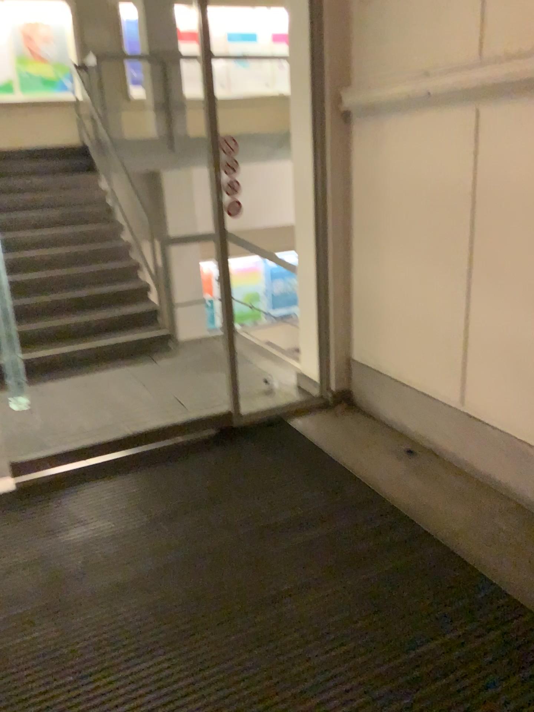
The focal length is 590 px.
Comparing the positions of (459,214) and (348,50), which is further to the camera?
(348,50)

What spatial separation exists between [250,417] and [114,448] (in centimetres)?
84

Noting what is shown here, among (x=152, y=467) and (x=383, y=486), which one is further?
(x=152, y=467)

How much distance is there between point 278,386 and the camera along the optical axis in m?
4.10

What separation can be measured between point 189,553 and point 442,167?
204 centimetres

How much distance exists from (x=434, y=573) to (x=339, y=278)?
1.82 meters

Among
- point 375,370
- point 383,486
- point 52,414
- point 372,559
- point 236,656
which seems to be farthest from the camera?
point 52,414

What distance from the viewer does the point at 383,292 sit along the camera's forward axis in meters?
3.30

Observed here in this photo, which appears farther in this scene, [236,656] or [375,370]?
[375,370]

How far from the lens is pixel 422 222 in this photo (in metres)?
2.89

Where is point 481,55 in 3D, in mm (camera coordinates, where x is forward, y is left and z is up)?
(2352, -857, 1164)

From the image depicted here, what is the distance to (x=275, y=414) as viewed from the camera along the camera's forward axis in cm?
374

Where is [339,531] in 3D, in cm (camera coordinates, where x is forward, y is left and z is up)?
(254, -32, -79)

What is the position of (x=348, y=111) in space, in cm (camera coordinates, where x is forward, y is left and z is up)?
(327, -45, 131)

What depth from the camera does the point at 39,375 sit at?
4648 mm

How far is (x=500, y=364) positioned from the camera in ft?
8.56

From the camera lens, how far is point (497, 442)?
2.71 meters

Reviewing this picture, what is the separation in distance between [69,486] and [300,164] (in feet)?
7.22

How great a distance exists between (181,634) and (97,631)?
30 cm

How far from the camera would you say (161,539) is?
2570mm

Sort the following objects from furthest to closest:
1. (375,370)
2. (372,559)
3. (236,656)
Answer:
(375,370) → (372,559) → (236,656)

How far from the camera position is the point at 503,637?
6.33ft

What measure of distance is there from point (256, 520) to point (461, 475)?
106cm
